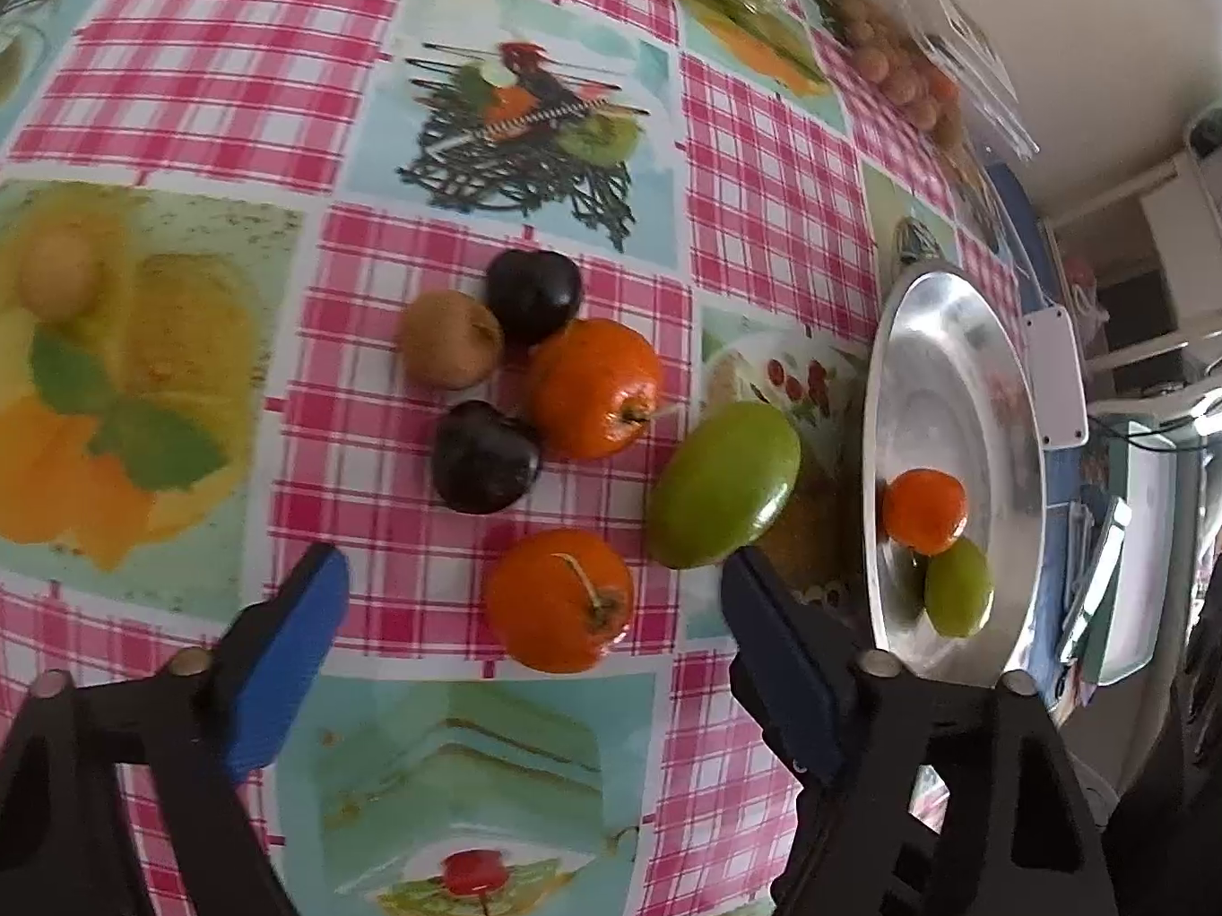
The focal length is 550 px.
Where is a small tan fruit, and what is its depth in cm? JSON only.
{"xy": [449, 338], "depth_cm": 12.9}
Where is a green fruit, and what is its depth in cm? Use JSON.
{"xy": [728, 479], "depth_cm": 14.3}
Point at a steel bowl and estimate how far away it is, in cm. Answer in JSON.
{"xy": [948, 399], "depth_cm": 24.7}
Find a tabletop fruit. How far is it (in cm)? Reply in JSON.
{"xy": [559, 597], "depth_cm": 12.0}
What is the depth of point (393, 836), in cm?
11.7
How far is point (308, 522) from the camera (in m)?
0.130
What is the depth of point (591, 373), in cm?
13.3
